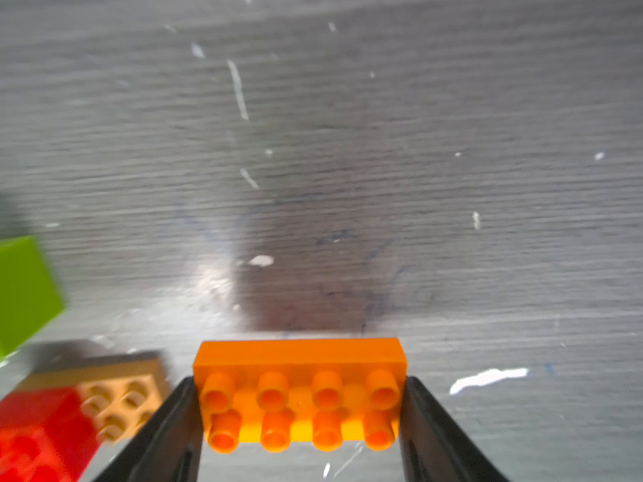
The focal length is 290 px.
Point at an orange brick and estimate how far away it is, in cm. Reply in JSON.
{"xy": [319, 391], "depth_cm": 8.0}
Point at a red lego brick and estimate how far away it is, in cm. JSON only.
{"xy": [33, 441], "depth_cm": 10.9}
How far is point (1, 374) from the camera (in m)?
0.134
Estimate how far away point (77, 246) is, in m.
0.111
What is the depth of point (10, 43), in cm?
8.9
